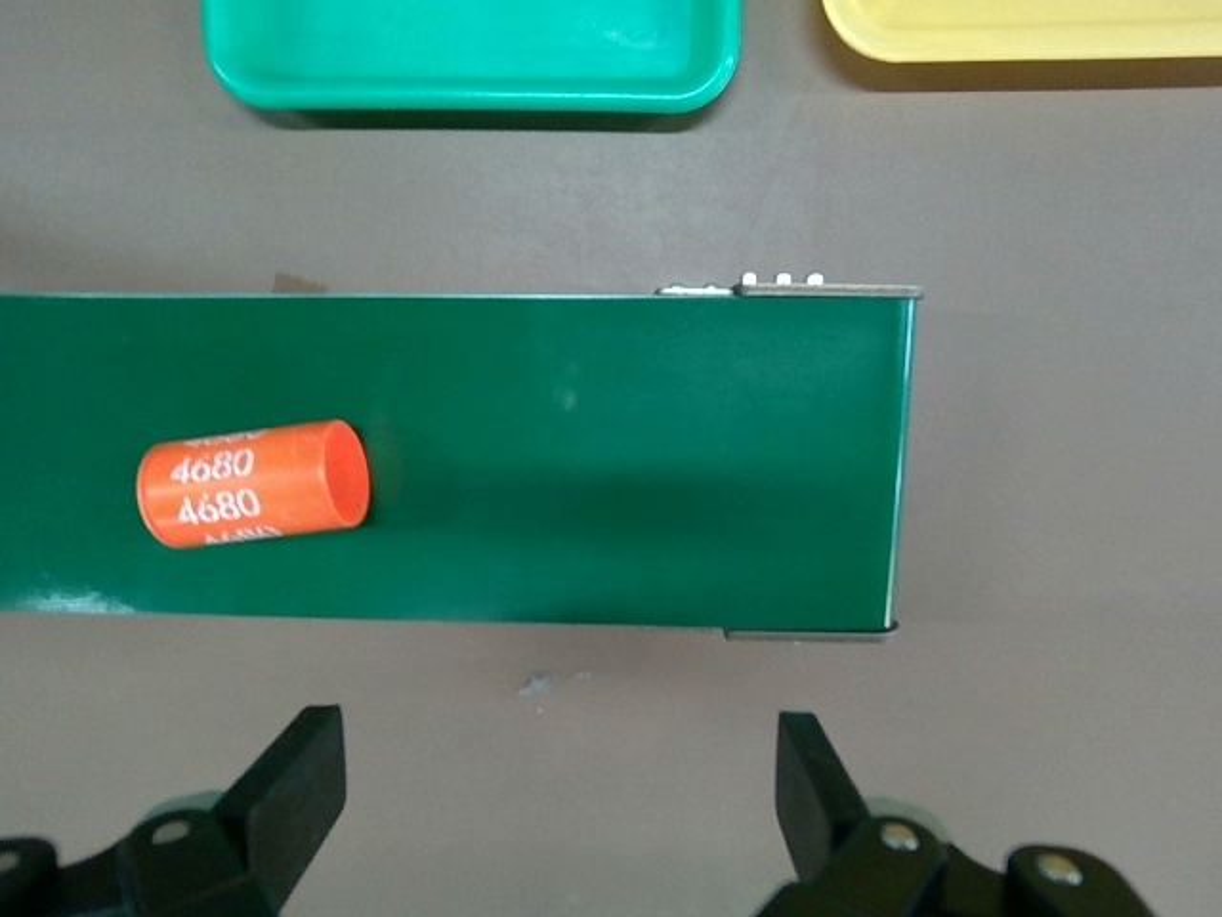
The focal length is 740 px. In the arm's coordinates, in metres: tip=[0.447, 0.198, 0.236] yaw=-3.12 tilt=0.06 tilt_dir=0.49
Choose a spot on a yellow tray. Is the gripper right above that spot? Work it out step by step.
Yellow tray: pixel (888, 29)
Spot straight below the gripper: (607, 539)
Error right in the picture ≈ 0.129 m
Error up in the picture ≈ 0.227 m
Picture right, in the arm's axes = (cos(yaw), sin(yaw)) = (cos(-3.12), sin(-3.12)) = (-1.000, -0.022)
Picture up, in the arm's axes = (-sin(yaw), cos(yaw)) = (0.022, -1.000)
Move = error right × picture right + error up × picture up = 0.129 × (-1.000, -0.022) + 0.227 × (0.022, -1.000) = (-0.124, -0.230) m
New position = tip + move = (0.447, 0.198) + (-0.124, -0.230) = (0.323, -0.032) m
Distance to move = √((-0.124)² + (-0.230)²) = 0.261 m
Lined up (within 0.02 m)? 0.261 ≥ 0.02, so no
